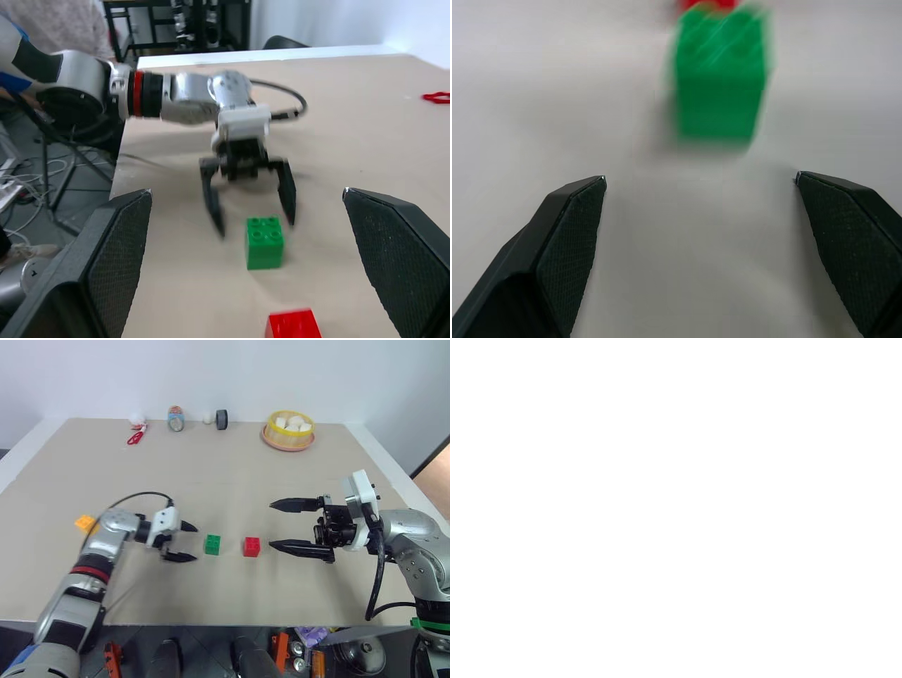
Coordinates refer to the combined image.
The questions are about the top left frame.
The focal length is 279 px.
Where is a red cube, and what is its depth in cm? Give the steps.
Position in the image: (293, 325)
Endpoints: (266, 322), (316, 322)
Apparent span = 316 - 266 = 50 px
Physical span: about 3.1 cm
Distance from the camera = focal length * physical span / apparent span = 279 * 3.1 / 50 = 17.3 cm
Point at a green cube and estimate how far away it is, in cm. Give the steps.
Position in the image: (264, 242)
Endpoints: (263, 217), (266, 269)
Apparent span = sqrt((266 - 263)^2 + (269 - 217)^2) = 52 px
Physical span: about 4.6 cm
Distance from the camera = focal length * physical span / apparent span = 279 * 4.6 / 52 = 24.7 cm
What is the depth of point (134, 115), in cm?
33.1
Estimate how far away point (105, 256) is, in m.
0.064
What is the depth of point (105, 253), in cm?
6.4
